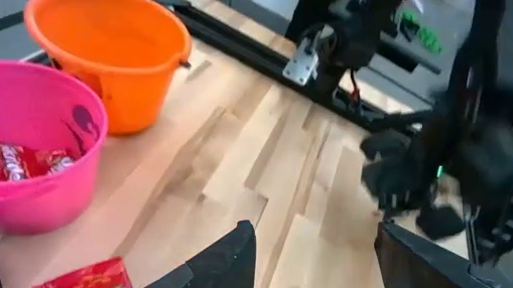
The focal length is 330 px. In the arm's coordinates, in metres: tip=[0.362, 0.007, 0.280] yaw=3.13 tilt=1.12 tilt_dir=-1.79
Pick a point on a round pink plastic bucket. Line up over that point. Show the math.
Round pink plastic bucket: pixel (33, 109)
Where the gripper would land: below the picture
Gap right in the picture ≈ -0.215 m
Gap up in the picture ≈ 0.223 m
Picture right, in the arm's axes = (cos(yaw), sin(yaw)) = (cos(3.13), sin(3.13)) = (-1.000, 0.012)
Picture up, in the arm's axes = (-sin(yaw), cos(yaw)) = (-0.012, -1.000)
Move = gap right × picture right + gap up × picture up = -0.215 × (-1.000, 0.012) + 0.223 × (-0.012, -1.000) = (0.212, -0.226) m
Target = tip + move = (0.362, 0.007) + (0.212, -0.226) = (0.574, -0.219) m
Distance to move = √(0.212² + (-0.226)²) = 0.310 m
Lined up already (within 0.02 m)? 0.310 ≥ 0.02, so no
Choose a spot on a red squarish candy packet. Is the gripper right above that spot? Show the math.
Red squarish candy packet: pixel (98, 284)
Where the gripper would land: below the picture
Gap right in the picture ≈ -0.099 m
Gap up in the picture ≈ 0.076 m
Picture right, in the arm's axes = (cos(yaw), sin(yaw)) = (cos(3.13), sin(3.13)) = (-1.000, 0.012)
Picture up, in the arm's axes = (-sin(yaw), cos(yaw)) = (-0.012, -1.000)
Move = gap right × picture right + gap up × picture up = -0.099 × (-1.000, 0.012) + 0.076 × (-0.012, -1.000) = (0.098, -0.077) m
Target = tip + move = (0.362, 0.007) + (0.098, -0.077) = (0.460, -0.070) m
Distance to move = √(0.098² + (-0.077)²) = 0.125 m
Lined up (within 0.02 m)? 0.125 ≥ 0.02, so no
